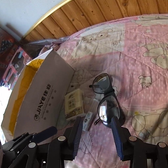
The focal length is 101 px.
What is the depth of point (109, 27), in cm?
40.5
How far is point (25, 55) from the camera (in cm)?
54.3
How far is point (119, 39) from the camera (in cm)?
33.1
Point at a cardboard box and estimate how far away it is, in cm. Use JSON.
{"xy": [44, 96], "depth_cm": 24.7}
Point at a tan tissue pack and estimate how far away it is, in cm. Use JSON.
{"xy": [74, 105], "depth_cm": 24.8}
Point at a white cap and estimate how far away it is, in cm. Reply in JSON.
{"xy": [88, 119], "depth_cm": 22.9}
